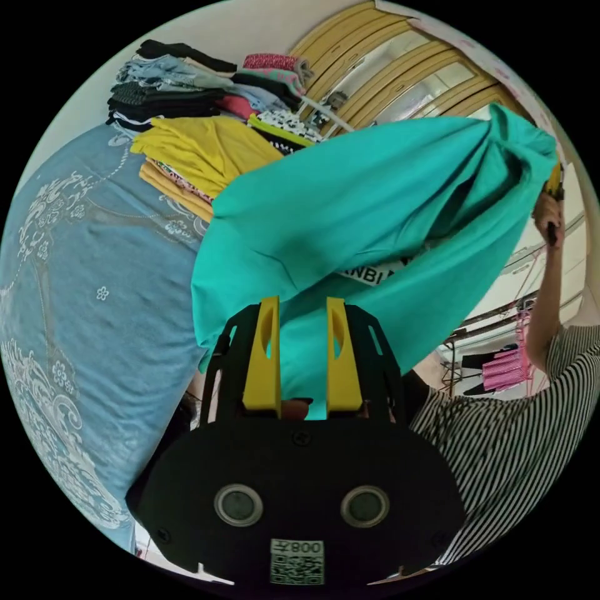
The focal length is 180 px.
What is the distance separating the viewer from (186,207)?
0.28 m

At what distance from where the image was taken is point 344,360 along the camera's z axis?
7.9cm

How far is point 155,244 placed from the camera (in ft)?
0.75

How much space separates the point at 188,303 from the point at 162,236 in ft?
0.46

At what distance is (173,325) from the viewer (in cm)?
21.7

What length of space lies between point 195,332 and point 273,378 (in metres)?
0.20

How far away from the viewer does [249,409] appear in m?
0.06

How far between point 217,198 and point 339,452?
0.976ft

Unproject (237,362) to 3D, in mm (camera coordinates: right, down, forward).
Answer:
(-30, 26, 76)

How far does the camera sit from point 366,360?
7.8cm

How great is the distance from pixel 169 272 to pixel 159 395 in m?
0.19

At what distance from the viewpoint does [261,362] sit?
7.7cm

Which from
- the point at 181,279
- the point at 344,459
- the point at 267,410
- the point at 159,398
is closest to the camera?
the point at 344,459

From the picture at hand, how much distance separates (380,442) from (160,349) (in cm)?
27.3

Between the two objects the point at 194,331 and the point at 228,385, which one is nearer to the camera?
the point at 228,385

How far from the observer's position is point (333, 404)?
6.2cm

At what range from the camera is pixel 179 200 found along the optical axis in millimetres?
266

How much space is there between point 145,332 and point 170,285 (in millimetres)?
83

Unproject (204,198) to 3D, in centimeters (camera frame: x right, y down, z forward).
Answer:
(-19.4, -21.4, 27.9)

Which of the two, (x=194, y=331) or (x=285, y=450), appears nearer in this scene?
(x=285, y=450)

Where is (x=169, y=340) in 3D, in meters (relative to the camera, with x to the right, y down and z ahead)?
(-0.192, 0.050, 0.208)

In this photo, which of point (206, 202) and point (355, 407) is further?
point (206, 202)

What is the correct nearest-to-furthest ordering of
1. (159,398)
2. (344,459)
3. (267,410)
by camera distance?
(344,459), (267,410), (159,398)
